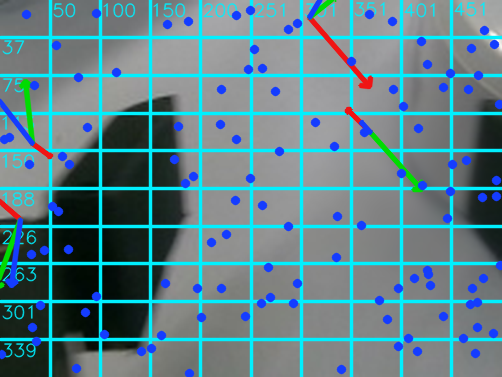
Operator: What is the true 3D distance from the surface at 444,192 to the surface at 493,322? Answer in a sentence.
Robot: The real-world distance between the surface at 444,192 and the surface at 493,322 is approximately 3.6 cm.
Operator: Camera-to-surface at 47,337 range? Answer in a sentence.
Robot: From the viewpoint of this photo, the surface at 47,337 is 6.0 cm away.
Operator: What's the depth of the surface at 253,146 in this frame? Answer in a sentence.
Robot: The surface at 253,146 appears at a camera distance of 16.3 cm.
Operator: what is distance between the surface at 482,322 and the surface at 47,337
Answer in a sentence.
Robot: The distance from the surface at 482,322 to the surface at 47,337 is 11.2 cm.
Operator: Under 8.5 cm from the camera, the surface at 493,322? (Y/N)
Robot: N
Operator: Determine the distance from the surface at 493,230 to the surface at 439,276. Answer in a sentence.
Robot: The 3D distance between the surface at 493,230 and the surface at 439,276 comes to 5.3 cm.
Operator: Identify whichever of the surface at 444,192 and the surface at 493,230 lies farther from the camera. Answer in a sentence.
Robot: Checking the surface at 444,192 against the surface at 493,230, the farther from the camera turns out to be the surface at 444,192.
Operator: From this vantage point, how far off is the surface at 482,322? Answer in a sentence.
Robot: The estimated depth of the surface at 482,322 from the camera is 13.7 cm.
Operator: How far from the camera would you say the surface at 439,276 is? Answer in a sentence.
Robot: The distance between the camera and the surface at 439,276 comes out to 14.3 cm.
